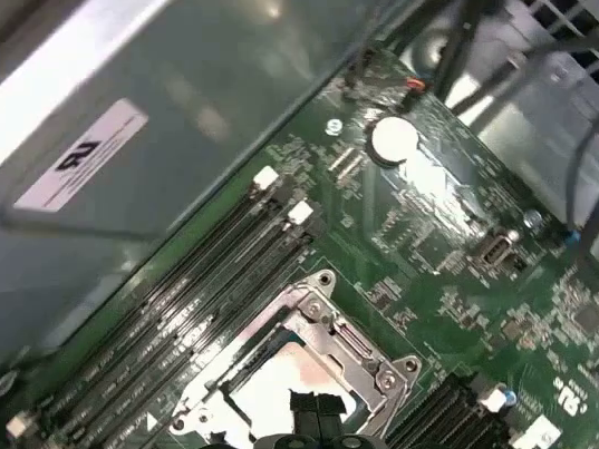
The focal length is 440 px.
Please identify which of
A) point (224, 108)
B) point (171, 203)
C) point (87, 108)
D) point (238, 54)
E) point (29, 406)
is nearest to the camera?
point (87, 108)

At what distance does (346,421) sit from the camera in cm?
19.3

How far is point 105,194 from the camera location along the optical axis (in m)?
0.115

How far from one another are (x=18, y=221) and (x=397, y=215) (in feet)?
0.512

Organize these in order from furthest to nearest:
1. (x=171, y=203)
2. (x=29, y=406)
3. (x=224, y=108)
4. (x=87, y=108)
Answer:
(x=29, y=406) > (x=171, y=203) > (x=224, y=108) > (x=87, y=108)

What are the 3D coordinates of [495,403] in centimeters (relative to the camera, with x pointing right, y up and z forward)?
(8.4, -7.7, 18.6)

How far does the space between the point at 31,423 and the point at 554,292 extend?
0.795ft

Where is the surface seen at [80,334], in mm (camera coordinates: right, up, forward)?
(-101, -51, 198)

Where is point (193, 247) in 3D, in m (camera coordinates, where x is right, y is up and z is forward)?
(-0.048, -0.011, 0.200)

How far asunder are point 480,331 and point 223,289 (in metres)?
0.121

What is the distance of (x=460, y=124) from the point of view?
0.688 feet

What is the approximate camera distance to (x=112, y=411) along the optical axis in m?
0.196

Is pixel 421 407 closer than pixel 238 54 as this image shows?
No

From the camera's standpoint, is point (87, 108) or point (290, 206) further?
point (290, 206)

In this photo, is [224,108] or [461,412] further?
[461,412]

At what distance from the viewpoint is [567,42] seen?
0.211 m

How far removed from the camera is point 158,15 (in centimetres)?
7.6

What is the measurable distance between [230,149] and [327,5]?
6.5 cm

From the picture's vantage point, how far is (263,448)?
105mm

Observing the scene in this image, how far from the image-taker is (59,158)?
85 millimetres

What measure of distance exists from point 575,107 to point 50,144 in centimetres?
23.8

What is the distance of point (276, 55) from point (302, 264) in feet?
0.322

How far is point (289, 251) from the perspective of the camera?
20.1cm
